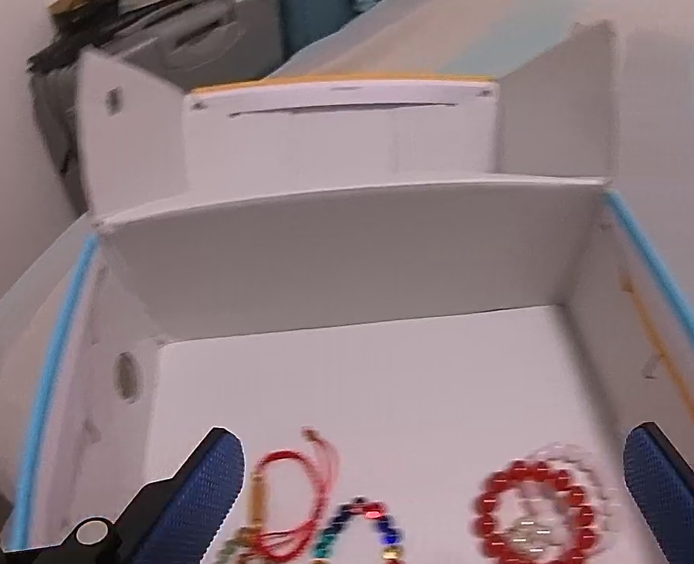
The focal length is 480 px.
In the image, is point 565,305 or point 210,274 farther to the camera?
point 565,305

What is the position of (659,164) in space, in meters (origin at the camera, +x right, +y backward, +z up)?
(0.413, -0.524, 0.167)

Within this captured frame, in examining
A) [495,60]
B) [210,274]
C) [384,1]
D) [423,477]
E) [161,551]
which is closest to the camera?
[161,551]

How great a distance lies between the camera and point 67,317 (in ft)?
0.75

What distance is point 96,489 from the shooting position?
222 millimetres

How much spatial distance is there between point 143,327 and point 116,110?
161 millimetres

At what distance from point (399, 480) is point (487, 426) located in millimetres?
70

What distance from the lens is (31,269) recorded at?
50.2 centimetres

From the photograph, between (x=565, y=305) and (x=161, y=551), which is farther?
(x=565, y=305)

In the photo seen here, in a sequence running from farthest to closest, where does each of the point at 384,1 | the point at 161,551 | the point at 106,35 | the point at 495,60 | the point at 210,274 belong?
the point at 384,1 → the point at 495,60 → the point at 106,35 → the point at 210,274 → the point at 161,551

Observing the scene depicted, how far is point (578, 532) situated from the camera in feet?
0.73

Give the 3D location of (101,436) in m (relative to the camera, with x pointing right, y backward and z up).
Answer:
(-0.149, -0.244, -0.087)

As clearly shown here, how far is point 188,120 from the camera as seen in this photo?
1.561 feet

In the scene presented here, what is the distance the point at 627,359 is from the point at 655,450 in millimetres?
213

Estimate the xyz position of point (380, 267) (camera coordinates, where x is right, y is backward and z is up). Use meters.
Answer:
(0.022, -0.318, 0.010)

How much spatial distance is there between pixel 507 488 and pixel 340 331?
0.543 ft

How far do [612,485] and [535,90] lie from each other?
0.34 metres

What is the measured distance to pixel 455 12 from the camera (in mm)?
913

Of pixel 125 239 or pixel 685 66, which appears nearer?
pixel 125 239

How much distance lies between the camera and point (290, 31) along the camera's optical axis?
894 mm

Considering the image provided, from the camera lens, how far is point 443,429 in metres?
0.29

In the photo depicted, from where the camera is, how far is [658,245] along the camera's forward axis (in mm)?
407

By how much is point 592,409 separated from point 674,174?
413mm
